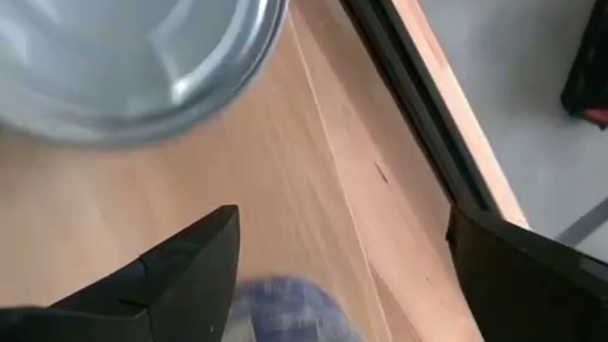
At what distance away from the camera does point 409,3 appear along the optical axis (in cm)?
23.6

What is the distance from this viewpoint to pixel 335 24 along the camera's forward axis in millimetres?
239

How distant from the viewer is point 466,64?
1194mm

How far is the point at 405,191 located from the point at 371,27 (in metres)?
0.102

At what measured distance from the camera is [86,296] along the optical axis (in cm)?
6.3

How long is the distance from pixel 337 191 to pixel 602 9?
4.688 feet

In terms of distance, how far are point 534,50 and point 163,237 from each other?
1.351 meters

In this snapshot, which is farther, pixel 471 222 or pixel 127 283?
pixel 471 222

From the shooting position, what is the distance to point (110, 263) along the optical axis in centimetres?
19.5

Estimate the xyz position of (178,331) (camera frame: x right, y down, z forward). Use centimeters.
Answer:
(-2.0, 2.6, 7.0)

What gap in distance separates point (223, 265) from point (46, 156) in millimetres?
134

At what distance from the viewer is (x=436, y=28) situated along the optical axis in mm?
1161

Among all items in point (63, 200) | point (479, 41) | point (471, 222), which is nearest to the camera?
point (471, 222)

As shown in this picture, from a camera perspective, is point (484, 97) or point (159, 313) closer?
point (159, 313)

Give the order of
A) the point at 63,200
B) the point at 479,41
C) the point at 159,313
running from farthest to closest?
the point at 479,41, the point at 63,200, the point at 159,313

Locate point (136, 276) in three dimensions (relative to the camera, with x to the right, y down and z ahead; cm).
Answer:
(-2.7, 1.7, 6.9)

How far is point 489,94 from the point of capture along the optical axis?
1.222 metres

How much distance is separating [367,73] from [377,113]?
0.081ft

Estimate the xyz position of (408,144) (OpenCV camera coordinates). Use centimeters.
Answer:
(6.5, -1.7, 25.9)

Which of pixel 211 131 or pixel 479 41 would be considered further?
pixel 479 41

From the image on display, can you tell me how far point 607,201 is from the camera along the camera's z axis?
1395 mm

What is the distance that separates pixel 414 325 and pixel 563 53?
4.318ft

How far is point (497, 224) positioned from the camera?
91 mm
